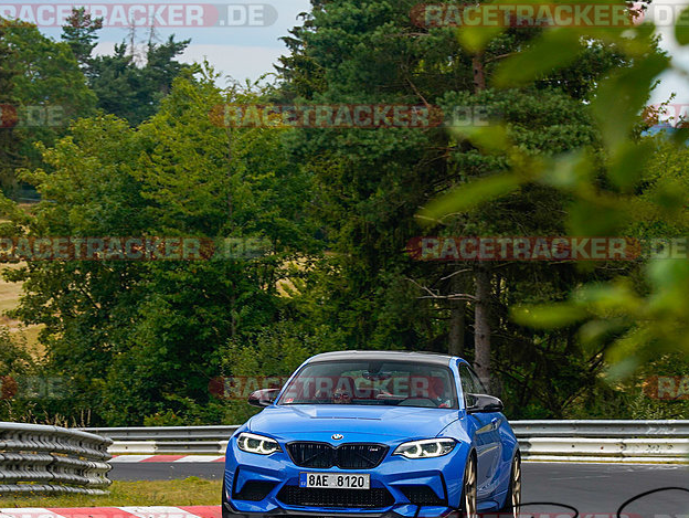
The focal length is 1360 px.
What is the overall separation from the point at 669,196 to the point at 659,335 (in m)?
0.19

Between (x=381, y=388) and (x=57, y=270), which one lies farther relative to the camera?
(x=57, y=270)

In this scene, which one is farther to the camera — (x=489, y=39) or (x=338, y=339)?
(x=338, y=339)

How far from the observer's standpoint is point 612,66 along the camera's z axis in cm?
146

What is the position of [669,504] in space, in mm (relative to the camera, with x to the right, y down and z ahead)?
(3585, 2702, 14984)

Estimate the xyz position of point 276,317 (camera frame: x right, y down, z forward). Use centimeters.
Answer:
(-285, 246, 5720)

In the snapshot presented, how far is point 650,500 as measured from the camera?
50.2ft

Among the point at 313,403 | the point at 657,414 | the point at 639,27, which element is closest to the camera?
the point at 639,27

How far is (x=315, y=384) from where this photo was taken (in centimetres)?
1165

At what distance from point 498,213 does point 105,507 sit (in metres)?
28.6

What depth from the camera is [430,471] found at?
10282mm

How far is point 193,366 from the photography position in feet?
178

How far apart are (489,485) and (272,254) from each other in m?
43.9

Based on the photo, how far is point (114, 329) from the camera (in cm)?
5790

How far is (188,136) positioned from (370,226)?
415 inches

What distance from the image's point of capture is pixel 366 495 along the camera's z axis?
10.3 meters

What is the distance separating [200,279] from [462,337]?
1237 centimetres

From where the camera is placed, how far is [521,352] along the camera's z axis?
47.2 metres

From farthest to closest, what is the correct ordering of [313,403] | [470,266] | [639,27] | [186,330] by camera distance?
[186,330] → [470,266] → [313,403] → [639,27]

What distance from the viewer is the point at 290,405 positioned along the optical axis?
37.4 feet

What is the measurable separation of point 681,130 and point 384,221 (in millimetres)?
43641

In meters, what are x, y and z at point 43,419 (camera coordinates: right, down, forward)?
(-12.57, 6.69, 56.92)

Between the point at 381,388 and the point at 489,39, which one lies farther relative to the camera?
the point at 381,388
